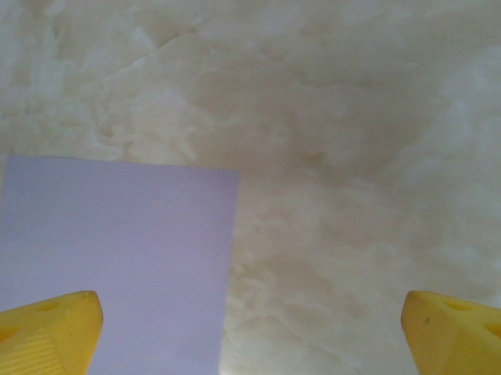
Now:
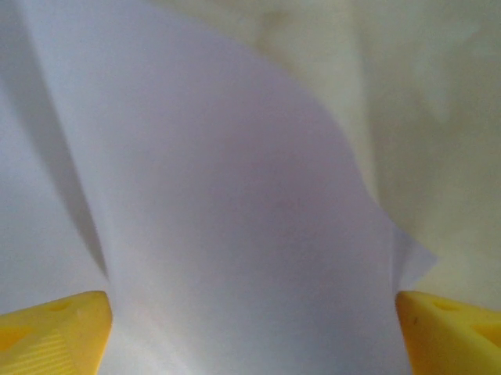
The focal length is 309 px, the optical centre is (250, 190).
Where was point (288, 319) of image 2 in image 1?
[160, 265]
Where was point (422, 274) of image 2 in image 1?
[209, 227]
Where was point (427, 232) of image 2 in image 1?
[204, 207]
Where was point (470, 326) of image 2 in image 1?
on the gripper
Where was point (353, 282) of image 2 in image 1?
[182, 239]
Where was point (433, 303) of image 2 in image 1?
on the gripper
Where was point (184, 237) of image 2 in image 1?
[111, 238]
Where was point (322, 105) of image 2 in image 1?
[151, 169]
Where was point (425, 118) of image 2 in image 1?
[189, 162]
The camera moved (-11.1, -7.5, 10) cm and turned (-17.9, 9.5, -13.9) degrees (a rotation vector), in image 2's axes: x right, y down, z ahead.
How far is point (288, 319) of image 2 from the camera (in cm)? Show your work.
Match in image 1: (160, 265)
Lens distortion: small
With the camera's turn undone = (160, 265) rotated by (17.9, -9.5, 13.9) degrees = (98, 138)
Shift in x = 98 - 288 = -190 px
Pixels from centre = 98 - 250 = -152 px
Depth = (focal length · move right - pixels from centre · move ahead) / shift = (309 · (-11.1) - (-152) · 10) / (-190) = (-3429.9 - (-1520)) / (-190) = -1909.9 / (-190) = 10.1 cm
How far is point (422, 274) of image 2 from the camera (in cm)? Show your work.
Match in image 1: (209, 227)
Lens distortion: small
With the camera's turn undone = (209, 227) rotated by (17.9, -9.5, 13.9) degrees = (158, 112)
Shift in x = 158 - 422 = -264 px
Pixels from centre = 158 - 250 = -92 px
Depth = (focal length · move right - pixels from centre · move ahead) / shift = (309 · (-11.1) - (-92) · 10) / (-264) = (-3429.9 - (-920)) / (-264) = -2509.9 / (-264) = 9.5 cm
